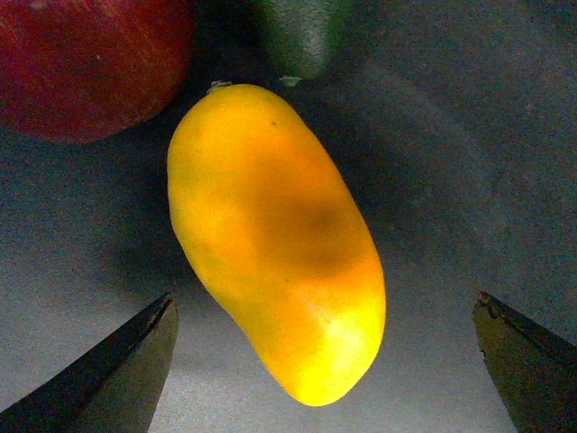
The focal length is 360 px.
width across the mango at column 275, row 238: 0.055 metres
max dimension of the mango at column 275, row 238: 0.102 metres
